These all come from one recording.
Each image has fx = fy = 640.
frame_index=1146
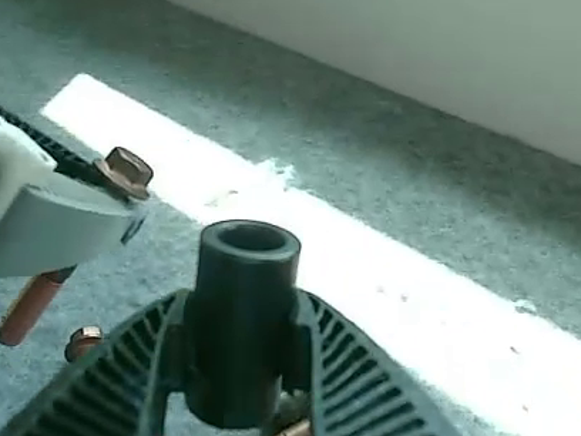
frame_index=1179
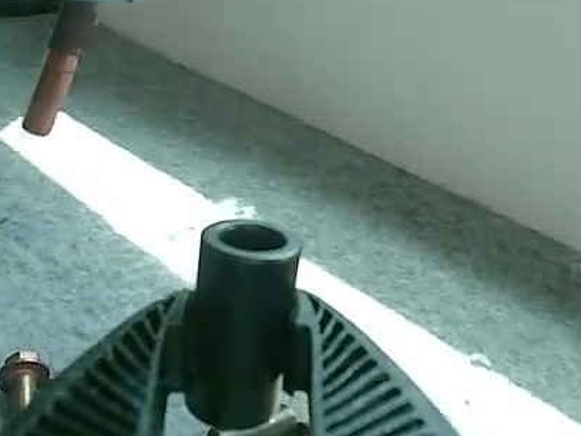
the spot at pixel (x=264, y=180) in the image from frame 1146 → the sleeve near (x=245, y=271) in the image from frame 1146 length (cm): 31
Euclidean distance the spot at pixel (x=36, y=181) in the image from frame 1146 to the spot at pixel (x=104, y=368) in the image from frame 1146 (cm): 5
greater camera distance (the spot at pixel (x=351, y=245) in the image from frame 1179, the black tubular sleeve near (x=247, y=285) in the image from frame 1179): spot at pixel (x=351, y=245) in the image from frame 1179
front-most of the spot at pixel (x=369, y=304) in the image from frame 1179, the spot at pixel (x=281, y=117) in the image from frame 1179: spot at pixel (x=369, y=304) in the image from frame 1179
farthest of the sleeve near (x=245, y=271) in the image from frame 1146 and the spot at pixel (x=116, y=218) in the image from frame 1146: spot at pixel (x=116, y=218) in the image from frame 1146
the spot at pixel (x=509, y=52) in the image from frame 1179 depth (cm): 46
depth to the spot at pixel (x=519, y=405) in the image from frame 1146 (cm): 30
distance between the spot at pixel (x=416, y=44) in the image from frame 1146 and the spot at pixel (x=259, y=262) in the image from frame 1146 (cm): 45
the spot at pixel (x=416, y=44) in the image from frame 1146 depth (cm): 52
